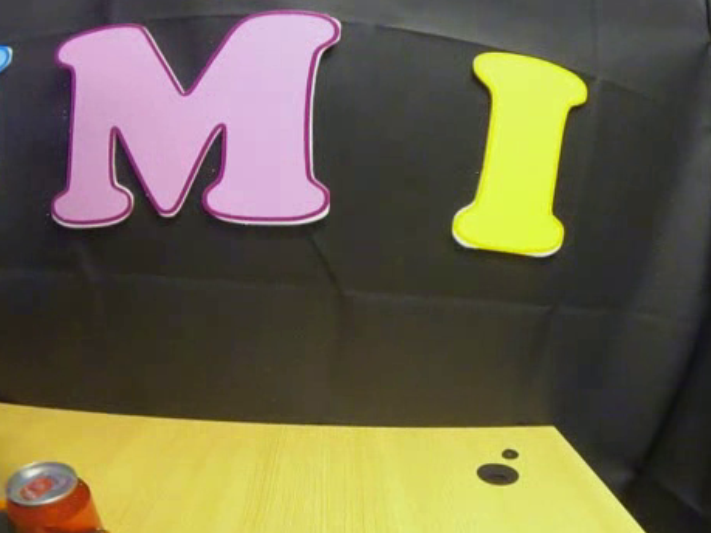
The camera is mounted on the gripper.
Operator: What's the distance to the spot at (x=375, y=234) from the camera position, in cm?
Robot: 58.4 cm.
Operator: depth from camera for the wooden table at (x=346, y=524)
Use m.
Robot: 0.411 m.
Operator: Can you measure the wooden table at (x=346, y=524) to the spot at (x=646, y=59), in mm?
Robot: 798 mm.
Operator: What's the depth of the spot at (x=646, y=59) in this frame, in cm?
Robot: 57.7 cm.
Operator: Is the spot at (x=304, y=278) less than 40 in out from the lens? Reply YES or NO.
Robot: YES.
